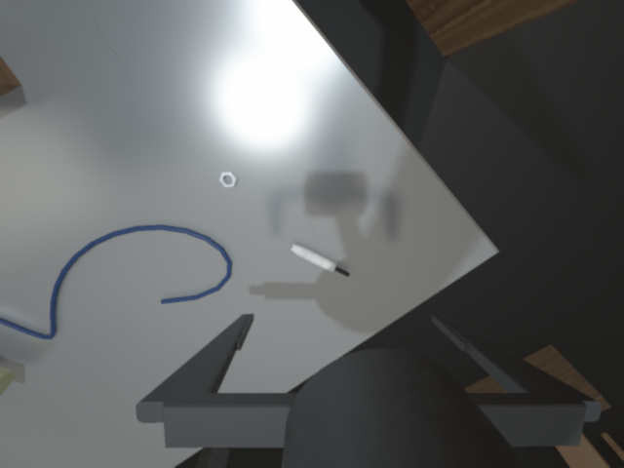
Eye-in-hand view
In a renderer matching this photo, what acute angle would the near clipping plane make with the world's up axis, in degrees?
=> 65
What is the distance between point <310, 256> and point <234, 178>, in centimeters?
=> 7.6
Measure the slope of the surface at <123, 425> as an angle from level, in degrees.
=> 0
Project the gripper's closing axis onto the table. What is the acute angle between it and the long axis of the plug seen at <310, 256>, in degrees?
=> 28
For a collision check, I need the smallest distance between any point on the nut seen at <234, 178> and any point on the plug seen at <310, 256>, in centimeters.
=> 5.8
